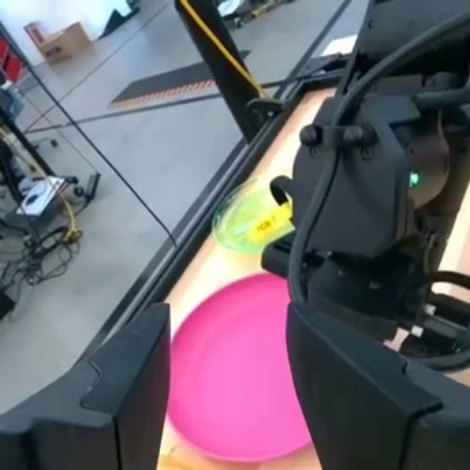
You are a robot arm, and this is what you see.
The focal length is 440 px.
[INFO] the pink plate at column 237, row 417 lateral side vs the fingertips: Right.
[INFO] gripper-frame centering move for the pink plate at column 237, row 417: Right: 36 millimeters, then down: 218 millimeters.
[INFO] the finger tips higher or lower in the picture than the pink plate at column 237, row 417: Higher.
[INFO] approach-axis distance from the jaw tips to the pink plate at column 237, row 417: 222 millimeters.
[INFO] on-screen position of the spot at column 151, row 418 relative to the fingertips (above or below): Below.
